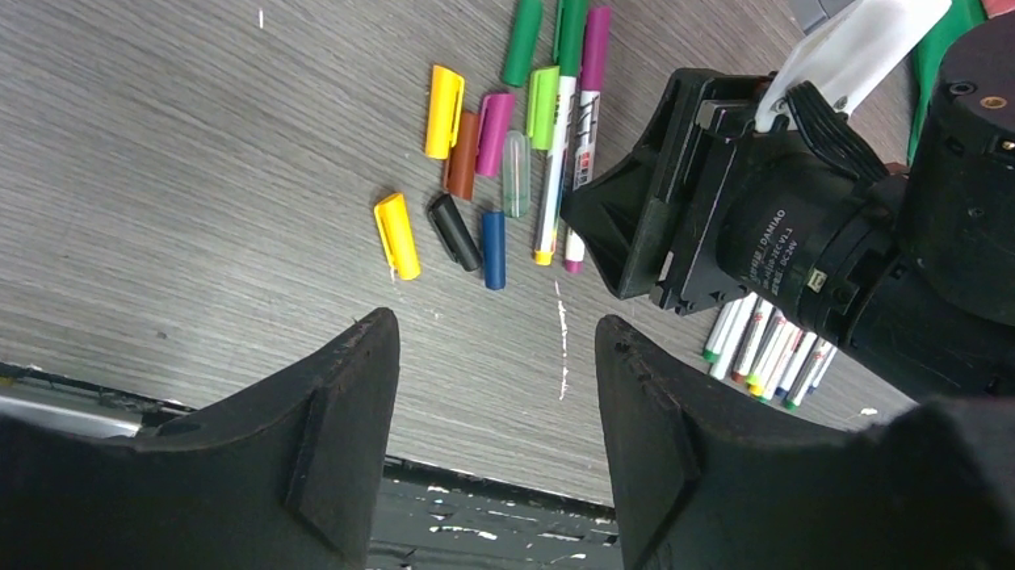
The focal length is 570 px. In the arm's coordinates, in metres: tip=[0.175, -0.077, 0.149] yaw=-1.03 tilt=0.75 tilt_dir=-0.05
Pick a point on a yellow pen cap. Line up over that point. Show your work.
Yellow pen cap: at (390, 212)
Spot straight below the gripper: (361, 225)
Offset right in the picture ~ 0.011 m
Offset up in the picture ~ 0.007 m
Picture right, in the arm's axes = (cos(yaw), sin(yaw)) = (cos(-1.03), sin(-1.03)) = (0.515, -0.857)
Picture up, in the arm's axes = (-sin(yaw), cos(yaw)) = (0.857, 0.515)
Move = offset right * picture right + offset up * picture up = 0.011 * (0.515, -0.857) + 0.007 * (0.857, 0.515) = (0.012, -0.006) m
Goal = tip + move = (0.175, -0.077) + (0.012, -0.006) = (0.187, -0.083) m
Distance to move = sqrt(0.012**2 + (-0.006)**2) = 0.013 m
Lined up to begin with (within 0.02 m)? 0.013 < 0.02, so yes
